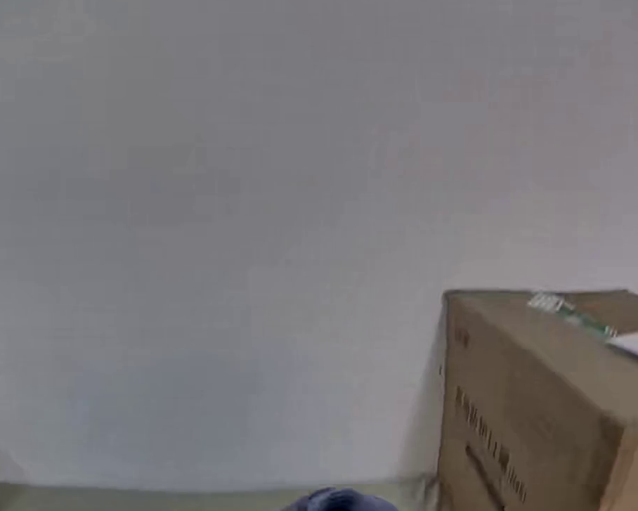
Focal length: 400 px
Operator: Give me the range from the camera to pixel (435, 362). I need it in mm.
Robot: 907 mm
Operator: What's the depth of pixel (558, 41) in this frame, in mm?
Robot: 820 mm
Operator: the depth at pixel (249, 259), in mm?
Robot: 872 mm
Operator: What is the distance between the camera and pixel (20, 127), in mm?
Robot: 823 mm
